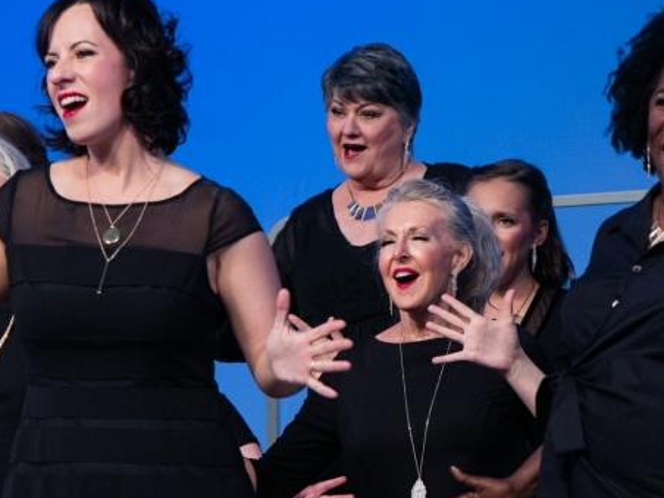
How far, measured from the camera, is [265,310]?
7777 millimetres

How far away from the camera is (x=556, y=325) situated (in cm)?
1015

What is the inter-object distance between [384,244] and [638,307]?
206 cm

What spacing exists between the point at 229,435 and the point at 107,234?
41 cm

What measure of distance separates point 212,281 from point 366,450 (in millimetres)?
1275

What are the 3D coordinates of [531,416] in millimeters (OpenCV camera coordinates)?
(400, 336, 8960)

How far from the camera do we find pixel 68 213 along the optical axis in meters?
7.73

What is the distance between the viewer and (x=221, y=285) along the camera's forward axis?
7783mm

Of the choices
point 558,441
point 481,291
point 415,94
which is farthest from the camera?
point 415,94

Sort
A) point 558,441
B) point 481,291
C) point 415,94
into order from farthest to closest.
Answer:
point 415,94, point 481,291, point 558,441

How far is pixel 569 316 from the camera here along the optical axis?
25.0 ft

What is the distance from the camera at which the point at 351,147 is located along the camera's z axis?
10.9m

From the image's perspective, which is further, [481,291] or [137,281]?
[481,291]

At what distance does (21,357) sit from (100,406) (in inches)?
66.8

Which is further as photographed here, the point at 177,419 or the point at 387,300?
the point at 387,300

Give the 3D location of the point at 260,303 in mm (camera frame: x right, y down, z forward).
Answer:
(-124, 95, 7777)

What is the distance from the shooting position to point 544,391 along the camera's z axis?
791cm

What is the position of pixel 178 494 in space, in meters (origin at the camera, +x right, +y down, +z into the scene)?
(-0.26, 0.41, 7.53)

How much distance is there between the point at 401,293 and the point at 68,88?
1528mm

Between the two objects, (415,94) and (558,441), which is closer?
(558,441)

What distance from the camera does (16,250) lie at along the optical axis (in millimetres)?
7700

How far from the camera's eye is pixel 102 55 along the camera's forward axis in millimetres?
7810

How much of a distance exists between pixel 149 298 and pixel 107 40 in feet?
1.77
